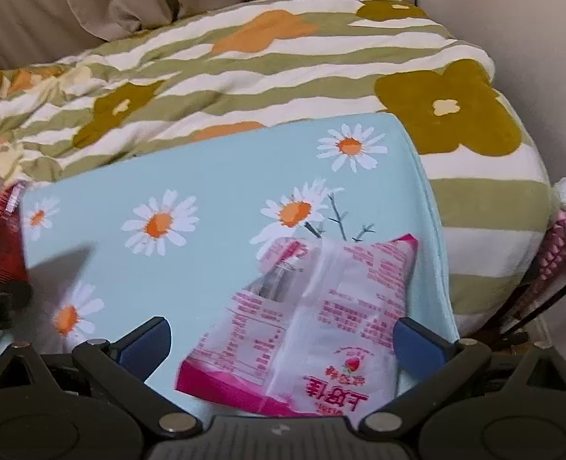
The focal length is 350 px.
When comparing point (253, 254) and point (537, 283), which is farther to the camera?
point (537, 283)

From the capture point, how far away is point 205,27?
34.38 inches

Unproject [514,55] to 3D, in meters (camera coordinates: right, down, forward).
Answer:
(0.577, -0.440, 0.653)

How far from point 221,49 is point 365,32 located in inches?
14.10

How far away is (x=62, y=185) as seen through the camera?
29.3cm

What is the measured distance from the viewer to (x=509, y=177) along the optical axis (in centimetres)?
43.3

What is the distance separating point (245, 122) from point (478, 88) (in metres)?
0.43

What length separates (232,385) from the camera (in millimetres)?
143

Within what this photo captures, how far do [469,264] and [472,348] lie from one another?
0.42 m

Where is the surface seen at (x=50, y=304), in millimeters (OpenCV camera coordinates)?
(-170, 54, 212)

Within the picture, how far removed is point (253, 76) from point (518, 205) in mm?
562

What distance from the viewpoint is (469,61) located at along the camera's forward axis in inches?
21.85

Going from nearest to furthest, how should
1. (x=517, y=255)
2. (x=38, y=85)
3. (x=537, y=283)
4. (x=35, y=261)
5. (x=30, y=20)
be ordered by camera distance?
(x=35, y=261) → (x=517, y=255) → (x=537, y=283) → (x=38, y=85) → (x=30, y=20)

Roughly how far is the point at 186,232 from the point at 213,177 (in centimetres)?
5.2

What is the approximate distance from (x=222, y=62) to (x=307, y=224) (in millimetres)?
656

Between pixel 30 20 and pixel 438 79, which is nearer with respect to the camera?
pixel 438 79

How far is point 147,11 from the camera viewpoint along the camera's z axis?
101.7 centimetres

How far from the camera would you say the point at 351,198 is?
227 millimetres

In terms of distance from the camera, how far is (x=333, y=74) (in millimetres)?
646

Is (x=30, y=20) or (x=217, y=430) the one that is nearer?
(x=217, y=430)

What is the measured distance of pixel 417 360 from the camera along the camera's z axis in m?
0.11

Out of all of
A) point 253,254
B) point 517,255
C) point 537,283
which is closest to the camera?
point 253,254

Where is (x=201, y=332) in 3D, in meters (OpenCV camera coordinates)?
(-0.046, 0.057, 0.187)
